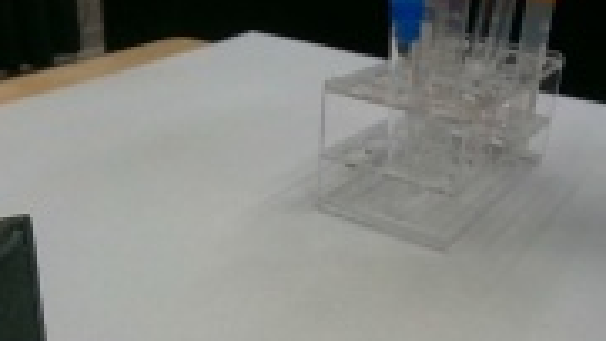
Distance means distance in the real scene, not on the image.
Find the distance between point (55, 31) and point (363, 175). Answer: 2488 millimetres.
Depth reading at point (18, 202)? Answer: 391 millimetres.
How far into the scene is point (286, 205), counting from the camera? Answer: 405 millimetres.
